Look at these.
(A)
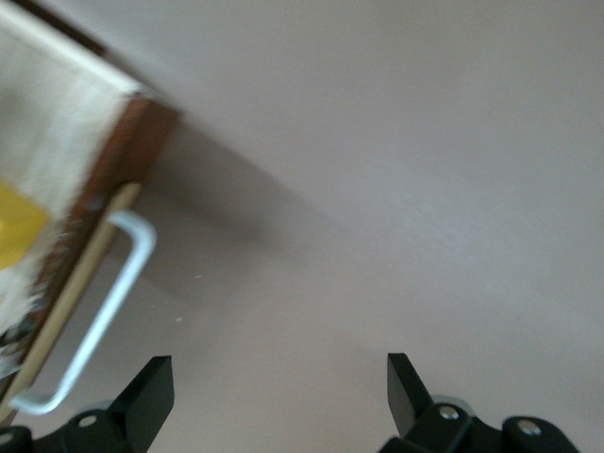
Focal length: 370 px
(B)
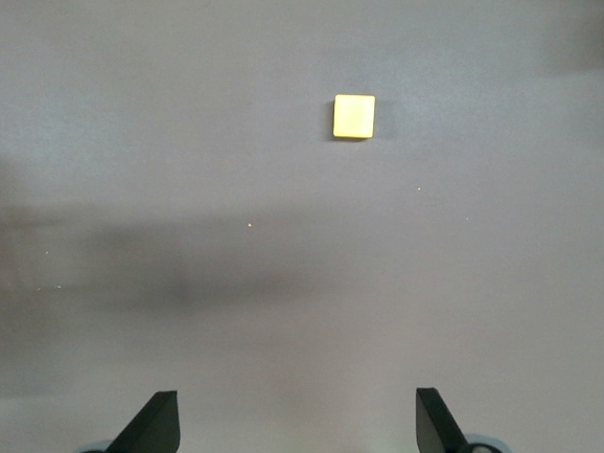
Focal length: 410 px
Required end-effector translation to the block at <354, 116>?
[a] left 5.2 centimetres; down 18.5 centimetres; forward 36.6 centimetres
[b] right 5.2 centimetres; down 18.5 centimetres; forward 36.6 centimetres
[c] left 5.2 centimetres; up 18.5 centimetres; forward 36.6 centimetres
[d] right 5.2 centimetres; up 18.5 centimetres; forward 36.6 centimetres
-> [d]
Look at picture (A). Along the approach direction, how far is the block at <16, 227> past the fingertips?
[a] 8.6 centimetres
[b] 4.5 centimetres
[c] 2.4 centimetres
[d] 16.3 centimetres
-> [a]
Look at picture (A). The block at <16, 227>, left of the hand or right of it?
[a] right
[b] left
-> [b]
